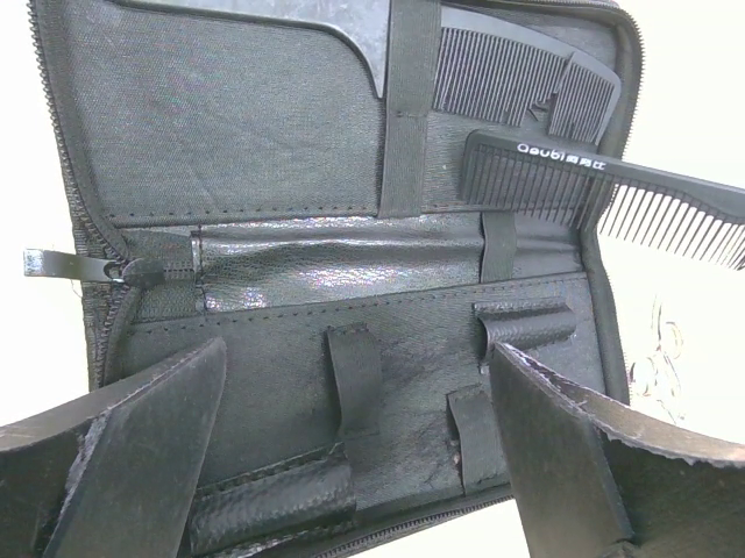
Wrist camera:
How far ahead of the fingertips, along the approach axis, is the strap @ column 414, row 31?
~0.112 m
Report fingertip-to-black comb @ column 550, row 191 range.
~0.128 m
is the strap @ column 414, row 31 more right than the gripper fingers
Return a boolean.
True
